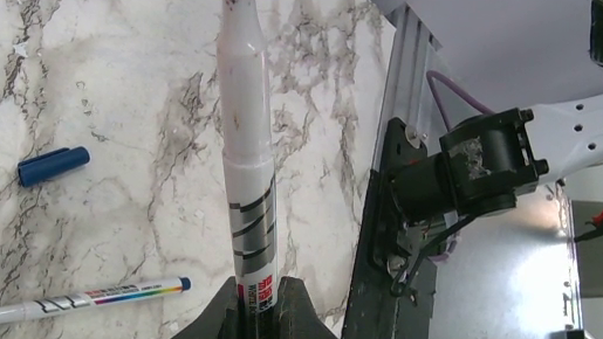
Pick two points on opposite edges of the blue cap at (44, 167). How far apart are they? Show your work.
Real size: about 4.0 cm
Opposite edges: (19, 176), (88, 153)
Size in the image = sqrt((88 - 19)^2 + (176 - 153)^2) = 73 px
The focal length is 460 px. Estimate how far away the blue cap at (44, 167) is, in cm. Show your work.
Distance = focal length * real size / size in the image = 460 * 4.0 / 73 = 25.2 cm
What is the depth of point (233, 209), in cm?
9.5
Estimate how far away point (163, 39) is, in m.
0.35
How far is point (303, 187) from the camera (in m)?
0.41
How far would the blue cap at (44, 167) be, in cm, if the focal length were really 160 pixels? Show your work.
Distance = focal length * real size / size in the image = 160 * 4.0 / 73 = 8.8 cm
